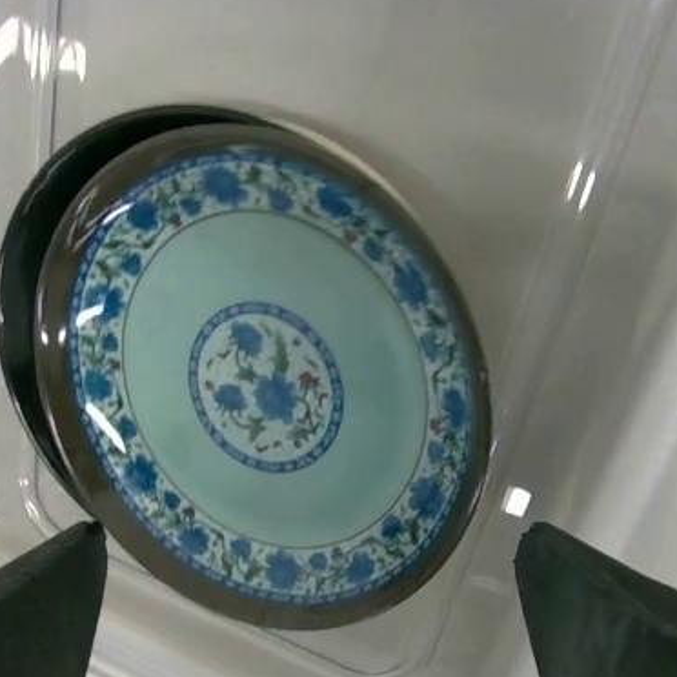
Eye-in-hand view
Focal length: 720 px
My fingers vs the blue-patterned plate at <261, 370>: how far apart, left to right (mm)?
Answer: Left: 16 millimeters.
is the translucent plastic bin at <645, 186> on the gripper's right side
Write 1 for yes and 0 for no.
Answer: 1
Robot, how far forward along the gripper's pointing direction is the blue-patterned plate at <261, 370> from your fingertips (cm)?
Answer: 8 centimeters.
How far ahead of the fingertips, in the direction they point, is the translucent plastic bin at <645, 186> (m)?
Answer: 0.09 meters.
